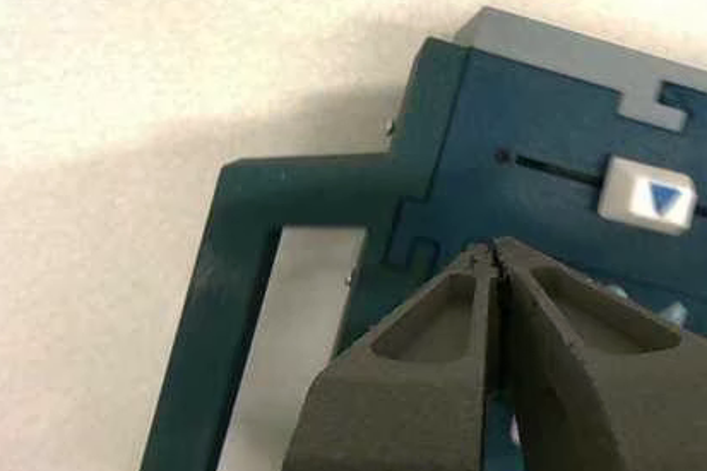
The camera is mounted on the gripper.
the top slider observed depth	0.17 m
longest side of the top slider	0.02 m
